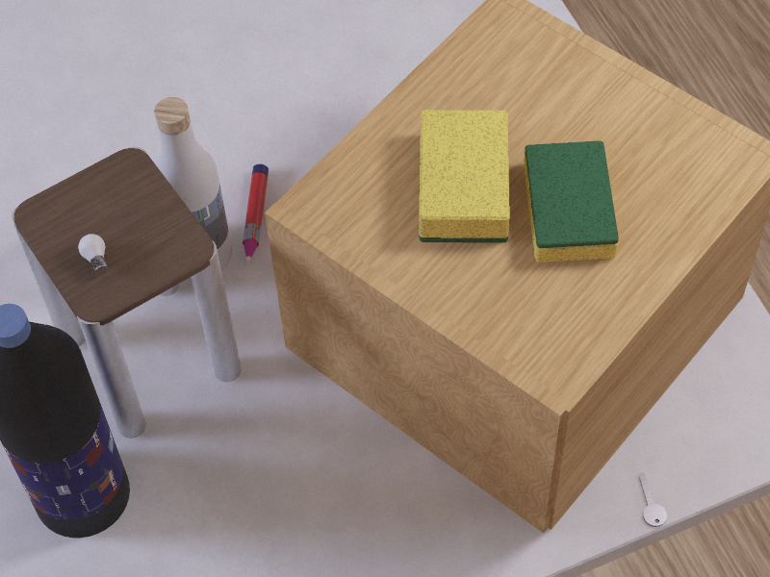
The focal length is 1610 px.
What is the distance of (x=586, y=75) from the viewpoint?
1440 mm

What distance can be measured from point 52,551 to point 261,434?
21.8 centimetres

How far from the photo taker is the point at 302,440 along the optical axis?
150.8 centimetres

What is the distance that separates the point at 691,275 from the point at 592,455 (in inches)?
7.50

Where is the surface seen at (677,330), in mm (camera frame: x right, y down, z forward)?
(257, 37, 1416)

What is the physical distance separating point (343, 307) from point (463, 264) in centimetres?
12.4

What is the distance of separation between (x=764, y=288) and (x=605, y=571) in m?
0.545

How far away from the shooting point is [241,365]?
155.3 centimetres

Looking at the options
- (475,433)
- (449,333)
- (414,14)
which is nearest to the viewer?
(449,333)

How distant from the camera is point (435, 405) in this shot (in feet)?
4.636

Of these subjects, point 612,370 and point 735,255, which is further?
point 735,255

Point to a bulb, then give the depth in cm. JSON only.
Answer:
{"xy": [93, 252], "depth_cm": 135.2}

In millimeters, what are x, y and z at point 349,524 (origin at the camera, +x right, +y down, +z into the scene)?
(-32, 214, 1462)

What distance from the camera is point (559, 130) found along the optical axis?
140.8cm

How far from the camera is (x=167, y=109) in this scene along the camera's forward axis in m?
1.428

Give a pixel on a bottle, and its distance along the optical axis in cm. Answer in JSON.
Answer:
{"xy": [57, 429], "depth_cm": 129.2}

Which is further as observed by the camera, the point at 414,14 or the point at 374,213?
the point at 414,14

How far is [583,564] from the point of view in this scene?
4.733ft

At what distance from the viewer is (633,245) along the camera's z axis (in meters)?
1.342
